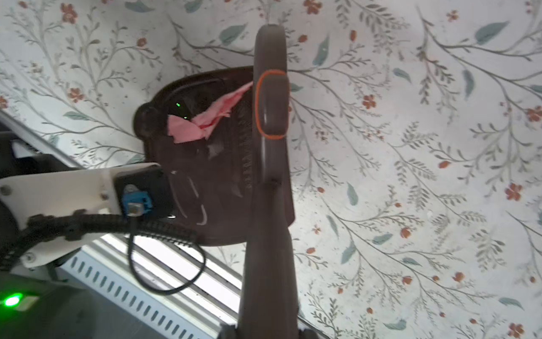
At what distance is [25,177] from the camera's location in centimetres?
16.7

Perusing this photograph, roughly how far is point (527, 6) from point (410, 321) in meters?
0.331

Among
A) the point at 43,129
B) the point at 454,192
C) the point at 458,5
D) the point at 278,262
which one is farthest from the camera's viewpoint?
the point at 43,129

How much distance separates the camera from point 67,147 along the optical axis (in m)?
0.333

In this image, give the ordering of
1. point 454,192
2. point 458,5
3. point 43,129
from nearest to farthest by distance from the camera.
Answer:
1. point 458,5
2. point 454,192
3. point 43,129

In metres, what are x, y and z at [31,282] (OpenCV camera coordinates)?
(-0.095, 0.042, 0.110)

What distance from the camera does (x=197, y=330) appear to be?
14.31 inches

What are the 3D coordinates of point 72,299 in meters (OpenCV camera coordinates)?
(-0.078, 0.048, 0.108)

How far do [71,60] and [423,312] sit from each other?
19.24 inches

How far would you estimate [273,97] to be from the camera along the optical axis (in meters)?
0.137

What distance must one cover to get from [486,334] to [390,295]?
0.125 meters

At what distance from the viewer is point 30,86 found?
32.4cm

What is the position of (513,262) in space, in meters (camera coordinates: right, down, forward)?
(0.273, 0.099, 0.316)

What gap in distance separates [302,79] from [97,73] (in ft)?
0.737

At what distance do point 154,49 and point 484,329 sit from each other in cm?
48.6

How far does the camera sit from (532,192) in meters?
0.301

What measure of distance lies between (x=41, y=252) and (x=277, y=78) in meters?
0.172

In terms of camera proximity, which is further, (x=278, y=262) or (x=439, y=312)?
(x=439, y=312)

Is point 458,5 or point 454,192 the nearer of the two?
point 458,5

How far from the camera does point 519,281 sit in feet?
1.048

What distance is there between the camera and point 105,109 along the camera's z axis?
32.2 centimetres

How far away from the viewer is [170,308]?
1.184 ft

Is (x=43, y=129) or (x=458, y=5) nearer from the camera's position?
(x=458, y=5)
